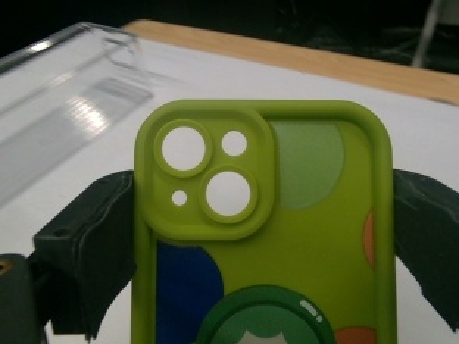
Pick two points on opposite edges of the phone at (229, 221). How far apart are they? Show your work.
True span: about 6.9 cm
Edges: (136, 221), (392, 221)
Apparent span = 392 - 136 = 256 px
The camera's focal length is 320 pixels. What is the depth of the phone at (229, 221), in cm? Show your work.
Depth = focal length * true span / apparent span = 320 * 6.9 / 256 = 8.6 cm
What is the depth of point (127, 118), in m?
0.36
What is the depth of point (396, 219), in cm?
8.5
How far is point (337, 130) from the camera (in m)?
0.09
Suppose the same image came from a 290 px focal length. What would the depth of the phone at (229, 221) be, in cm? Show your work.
Depth = focal length * true span / apparent span = 290 * 6.9 / 256 = 7.8 cm
